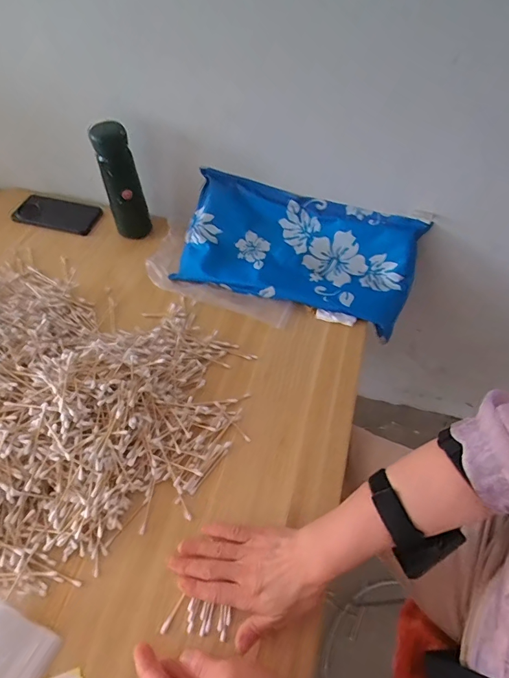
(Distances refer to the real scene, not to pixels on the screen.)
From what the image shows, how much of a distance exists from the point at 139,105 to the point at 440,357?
0.67m

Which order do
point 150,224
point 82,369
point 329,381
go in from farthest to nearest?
point 150,224, point 329,381, point 82,369

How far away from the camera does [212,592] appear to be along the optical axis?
0.41m

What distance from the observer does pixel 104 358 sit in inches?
20.06

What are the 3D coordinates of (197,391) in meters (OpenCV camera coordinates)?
(-0.078, 0.072, 0.547)

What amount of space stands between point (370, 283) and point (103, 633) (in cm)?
54.0

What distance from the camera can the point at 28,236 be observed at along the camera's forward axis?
700 mm

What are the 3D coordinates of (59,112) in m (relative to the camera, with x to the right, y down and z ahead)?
(-0.328, -0.380, 0.676)

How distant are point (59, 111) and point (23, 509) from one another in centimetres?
61.8

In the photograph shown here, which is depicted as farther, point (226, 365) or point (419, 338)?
point (419, 338)

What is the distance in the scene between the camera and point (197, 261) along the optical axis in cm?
63.2

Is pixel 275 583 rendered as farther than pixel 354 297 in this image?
No

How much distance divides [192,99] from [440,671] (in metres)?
0.75

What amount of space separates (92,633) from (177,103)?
0.69 meters

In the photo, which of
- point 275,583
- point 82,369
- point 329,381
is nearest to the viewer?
point 275,583

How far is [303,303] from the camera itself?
0.60 m

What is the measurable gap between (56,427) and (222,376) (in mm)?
213

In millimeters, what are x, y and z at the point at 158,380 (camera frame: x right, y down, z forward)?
(-126, 54, 533)

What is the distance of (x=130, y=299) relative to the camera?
635mm

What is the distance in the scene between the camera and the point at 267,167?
2.057 feet

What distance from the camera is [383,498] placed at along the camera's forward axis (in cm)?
36.0

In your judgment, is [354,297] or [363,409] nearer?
[354,297]

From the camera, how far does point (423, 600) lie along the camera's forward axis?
455 mm
